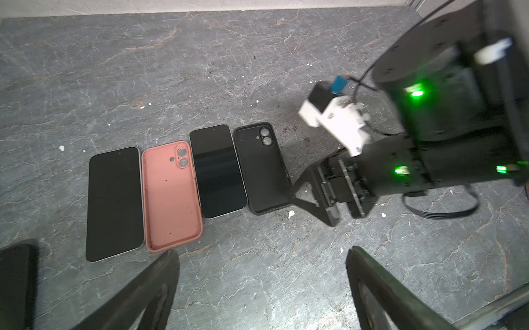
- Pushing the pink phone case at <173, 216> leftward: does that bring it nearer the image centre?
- No
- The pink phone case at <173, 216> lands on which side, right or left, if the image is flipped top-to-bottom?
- Left
